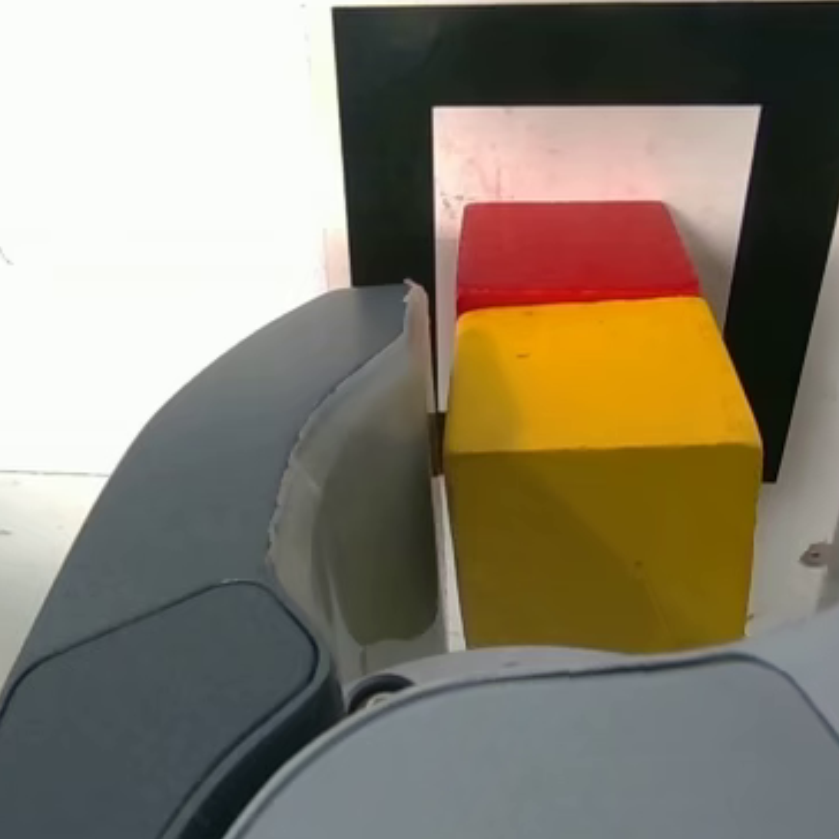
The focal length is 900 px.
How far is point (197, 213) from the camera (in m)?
0.188
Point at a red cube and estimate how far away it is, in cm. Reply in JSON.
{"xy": [526, 254], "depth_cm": 15.9}
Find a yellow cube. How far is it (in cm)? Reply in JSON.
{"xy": [602, 439], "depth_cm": 11.7}
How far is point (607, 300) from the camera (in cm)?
14.5
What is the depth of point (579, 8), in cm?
16.0
